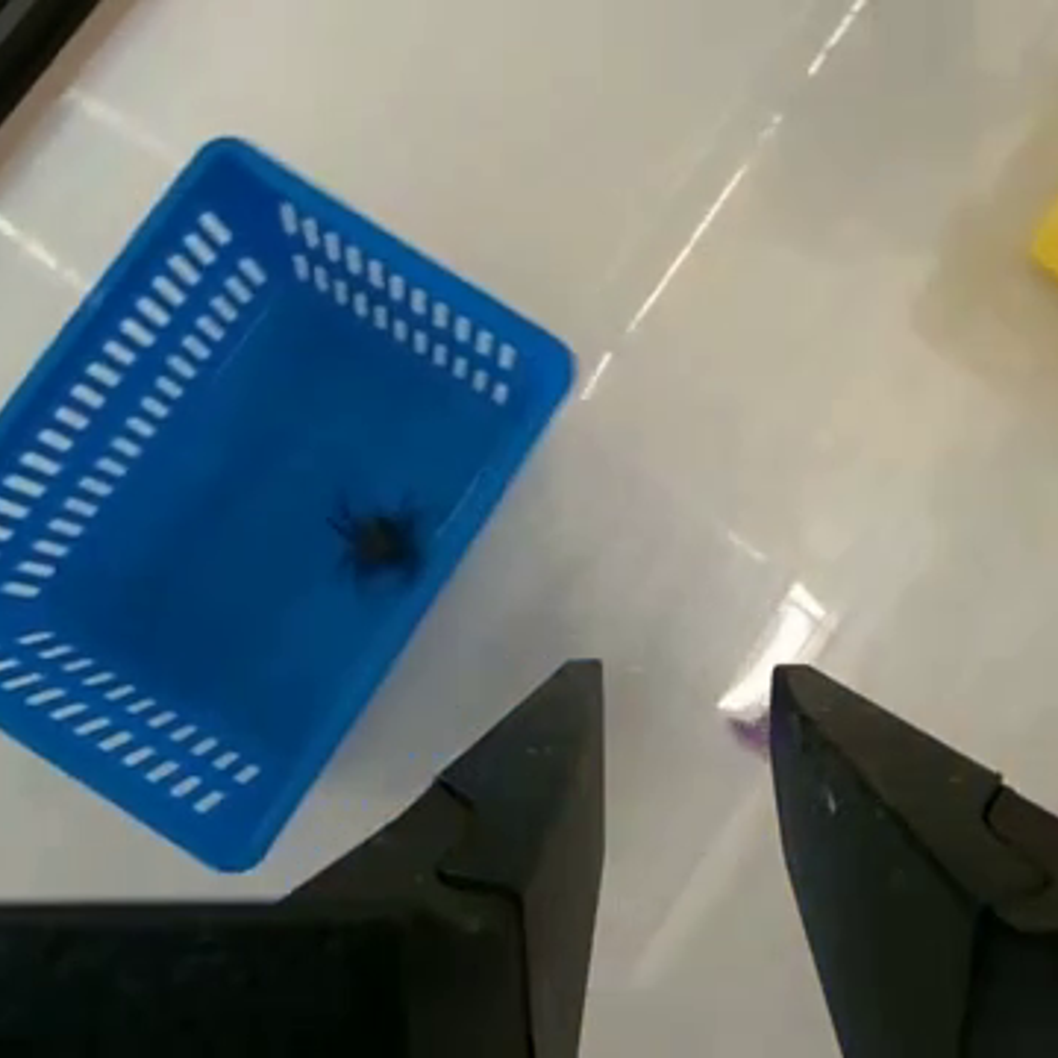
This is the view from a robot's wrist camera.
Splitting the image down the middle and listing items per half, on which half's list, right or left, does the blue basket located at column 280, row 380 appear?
left
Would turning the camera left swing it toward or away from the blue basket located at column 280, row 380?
toward
